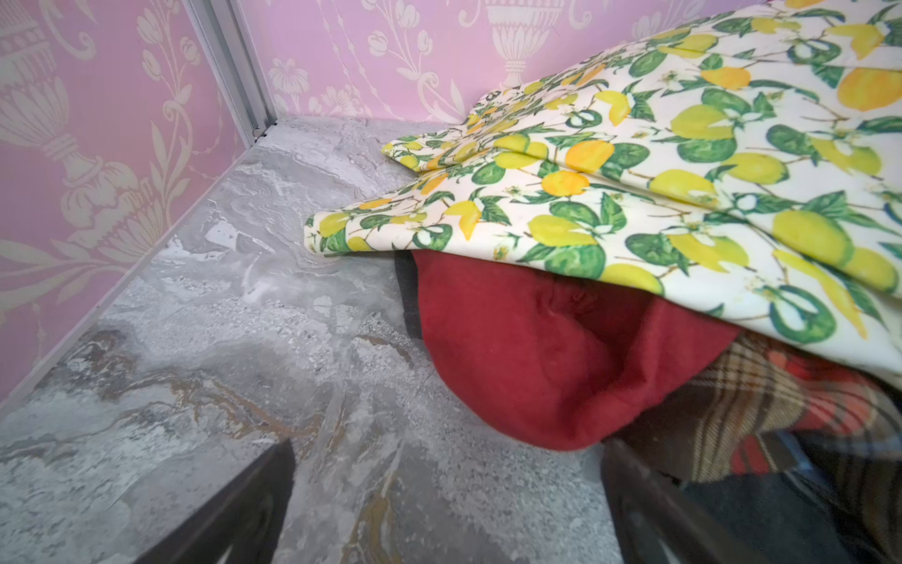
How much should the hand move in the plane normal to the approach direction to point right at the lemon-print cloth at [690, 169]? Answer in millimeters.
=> right 107 millimeters and up 65 millimeters
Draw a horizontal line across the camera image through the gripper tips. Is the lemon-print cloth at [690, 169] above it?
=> yes
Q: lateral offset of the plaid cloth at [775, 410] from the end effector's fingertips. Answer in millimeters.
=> right 106 millimeters
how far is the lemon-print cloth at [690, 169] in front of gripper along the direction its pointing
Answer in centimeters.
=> 8.0 centimeters
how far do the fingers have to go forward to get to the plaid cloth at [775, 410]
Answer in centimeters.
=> 1.0 centimeters
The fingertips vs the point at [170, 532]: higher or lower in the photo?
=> higher
